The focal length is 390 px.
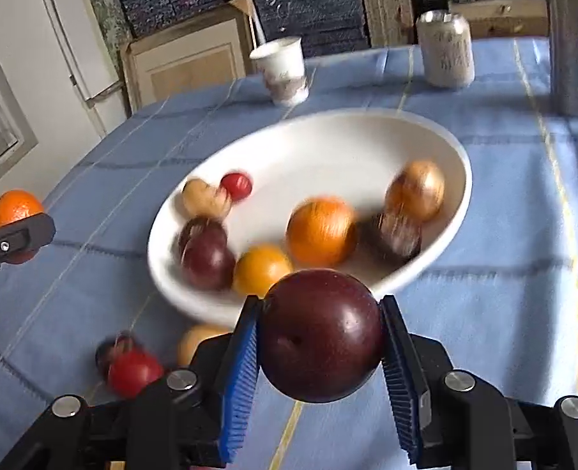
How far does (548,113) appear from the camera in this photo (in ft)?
1.103

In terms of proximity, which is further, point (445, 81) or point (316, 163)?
point (445, 81)

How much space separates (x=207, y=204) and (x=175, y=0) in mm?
1477

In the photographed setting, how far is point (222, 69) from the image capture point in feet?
4.441

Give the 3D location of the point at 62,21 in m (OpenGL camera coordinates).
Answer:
(-0.942, 0.831, -1.225)

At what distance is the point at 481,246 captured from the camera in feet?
0.809

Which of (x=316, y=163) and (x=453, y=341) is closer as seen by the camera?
(x=453, y=341)

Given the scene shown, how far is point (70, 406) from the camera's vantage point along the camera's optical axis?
0.220 feet

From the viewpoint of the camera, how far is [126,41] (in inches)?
60.51

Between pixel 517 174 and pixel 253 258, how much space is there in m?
0.223

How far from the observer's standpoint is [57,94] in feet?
4.278

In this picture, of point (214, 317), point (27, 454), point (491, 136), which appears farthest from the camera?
point (491, 136)

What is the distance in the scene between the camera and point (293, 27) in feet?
4.236

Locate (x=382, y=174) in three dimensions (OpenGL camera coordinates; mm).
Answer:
(81, 52, -332)

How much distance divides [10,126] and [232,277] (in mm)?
1465

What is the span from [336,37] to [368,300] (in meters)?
1.380

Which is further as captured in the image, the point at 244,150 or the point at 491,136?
the point at 244,150

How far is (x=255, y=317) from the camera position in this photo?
0.109 meters

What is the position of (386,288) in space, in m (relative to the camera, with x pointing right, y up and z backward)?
(0.051, -0.028, -0.202)

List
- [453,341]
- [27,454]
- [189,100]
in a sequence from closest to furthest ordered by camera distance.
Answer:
[27,454] → [453,341] → [189,100]

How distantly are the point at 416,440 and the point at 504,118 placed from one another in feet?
1.261

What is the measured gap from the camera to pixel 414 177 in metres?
0.247
